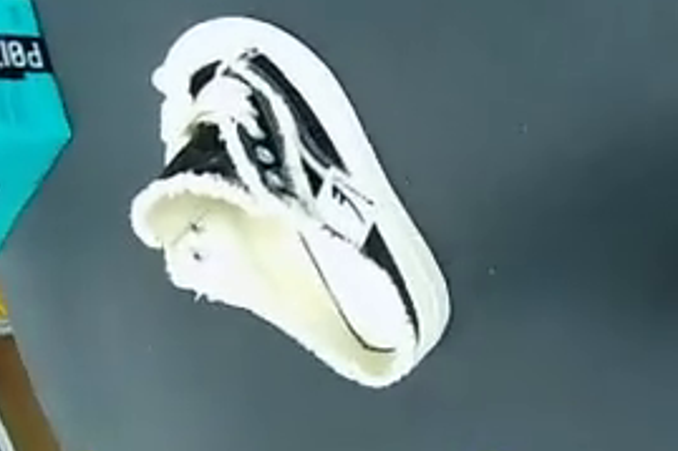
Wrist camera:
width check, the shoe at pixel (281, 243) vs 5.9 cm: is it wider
yes
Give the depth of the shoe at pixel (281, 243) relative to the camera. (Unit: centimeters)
33.6 cm
